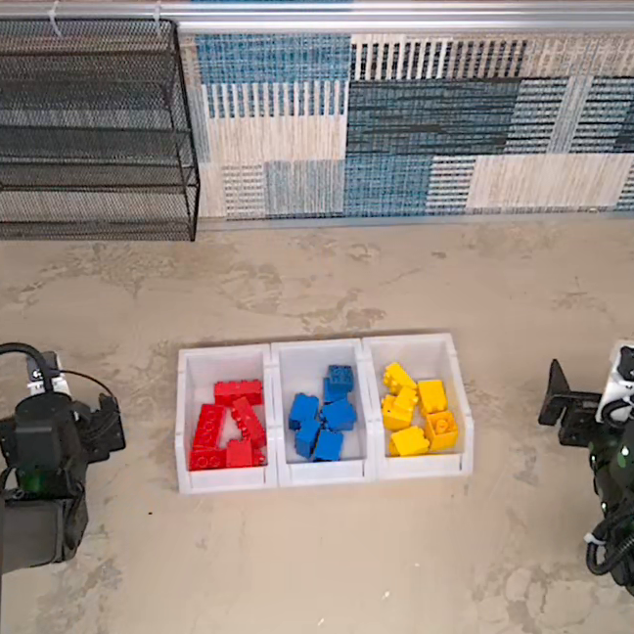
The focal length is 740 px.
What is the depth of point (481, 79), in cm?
107.6
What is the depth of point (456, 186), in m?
1.229
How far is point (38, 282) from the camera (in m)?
1.159
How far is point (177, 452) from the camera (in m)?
0.894
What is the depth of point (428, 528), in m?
0.899
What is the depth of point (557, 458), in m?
0.960
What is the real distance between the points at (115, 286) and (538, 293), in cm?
65.5
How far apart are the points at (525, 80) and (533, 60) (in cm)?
3.8
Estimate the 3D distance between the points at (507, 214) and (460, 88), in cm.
27.2
